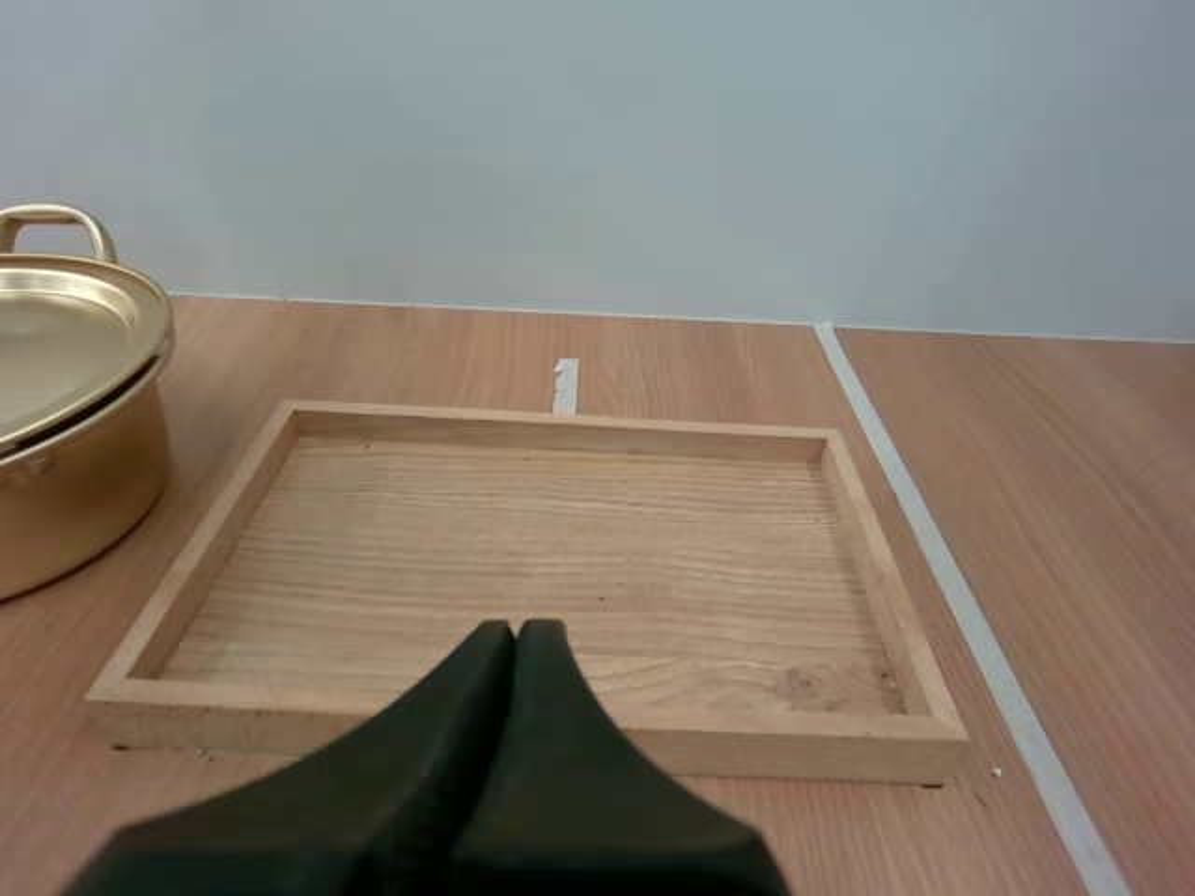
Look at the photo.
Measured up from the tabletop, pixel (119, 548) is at 0.0in.
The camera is 8.4in above the tabletop.
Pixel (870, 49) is 6.4in above the tabletop.
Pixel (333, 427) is 0.6in above the tabletop.
